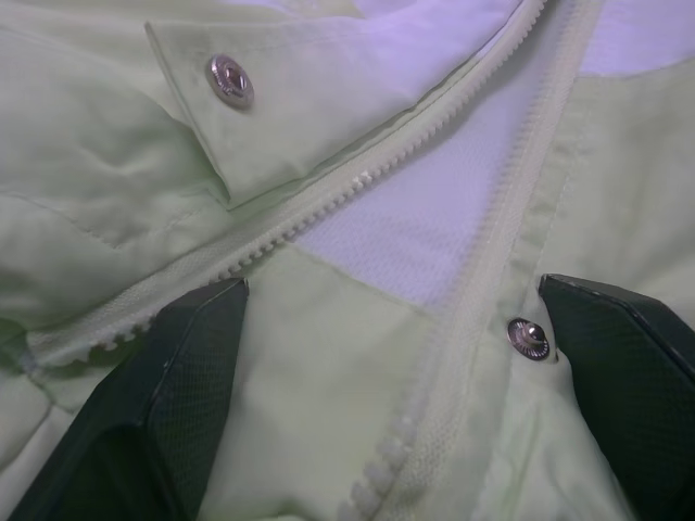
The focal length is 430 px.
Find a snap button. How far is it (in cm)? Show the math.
Location: (230, 80)
Opposite edges: (214, 56), (245, 109)
Apparent size = sqrt((245 - 214)^2 + (109 - 56)^2) = 61 px
True size: about 1.3 cm
Depth = focal length * true size / apparent size = 430 * 1.3 / 61 = 9.2 cm
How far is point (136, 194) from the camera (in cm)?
8.7
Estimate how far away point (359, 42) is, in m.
0.122
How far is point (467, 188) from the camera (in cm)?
11.5
